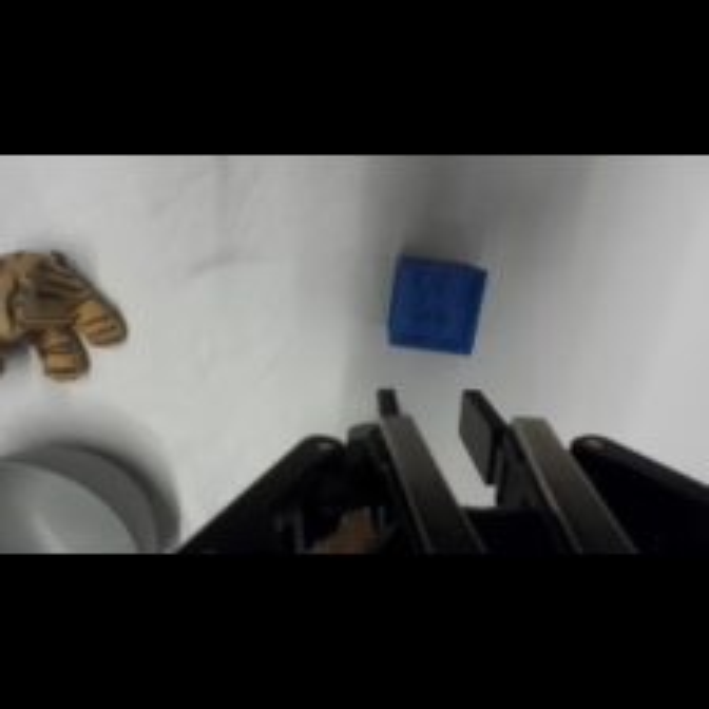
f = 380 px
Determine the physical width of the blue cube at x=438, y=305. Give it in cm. Approximately 5.6cm.
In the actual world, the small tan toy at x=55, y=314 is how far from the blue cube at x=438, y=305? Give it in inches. Approximately 10.5in.
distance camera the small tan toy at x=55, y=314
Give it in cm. Approximately 27.1cm.
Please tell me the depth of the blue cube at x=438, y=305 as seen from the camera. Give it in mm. Approximately 246mm.
